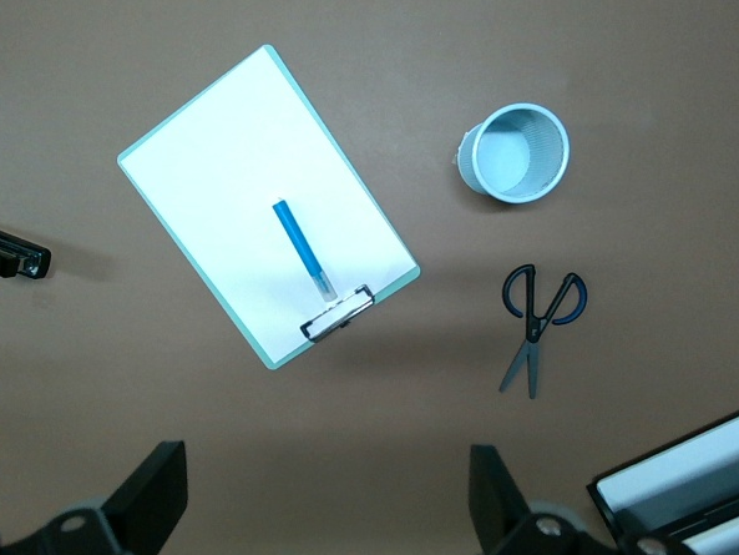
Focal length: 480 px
**Quick one: depth of the black file tray at pixel 693,485, in cm?**
Roughly 57.7 centimeters from the viewpoint.

**The surface at 471,195 is how far from the camera, in cm?**
Its depth is about 55.1 centimeters.

**Using depth, how far is the surface at 471,195 from the black file tray at pixel 693,485, in cm?**
Approximately 44.0 centimeters.

